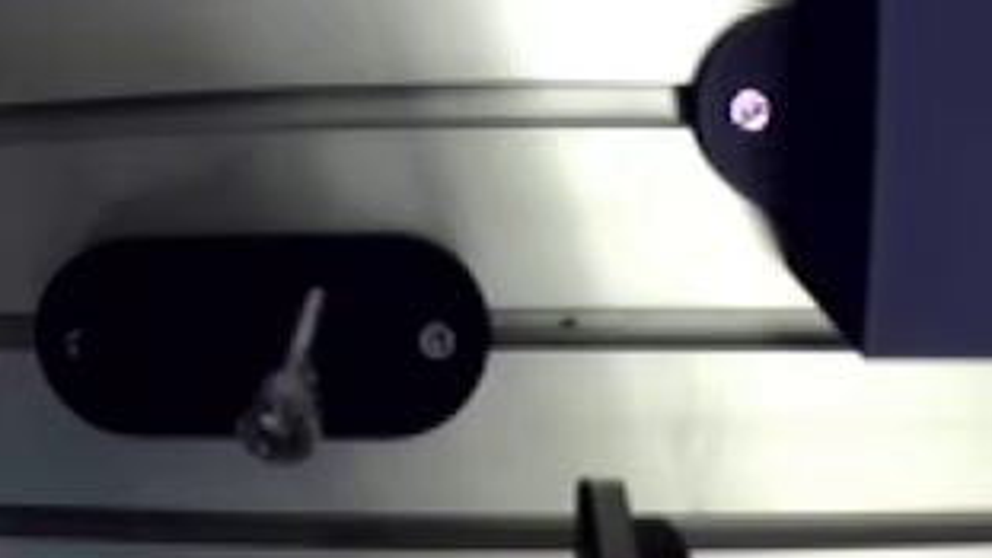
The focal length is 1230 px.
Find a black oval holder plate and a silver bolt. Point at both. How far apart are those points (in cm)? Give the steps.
Black oval holder plate: pixel (167, 310), depth: about 26.1 cm
Silver bolt: pixel (747, 106), depth: about 25.0 cm
Offset across the image: about 13.2 cm
Depth offset = 26.1 - 25.0 = 1.1 cm
Total distance = sqrt(offset across the image^2 + depth offset^2) = sqrt(13.2^2 + 1.1^2) = 13.2 cm
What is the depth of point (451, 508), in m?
0.287
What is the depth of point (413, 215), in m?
0.268
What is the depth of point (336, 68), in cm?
25.8
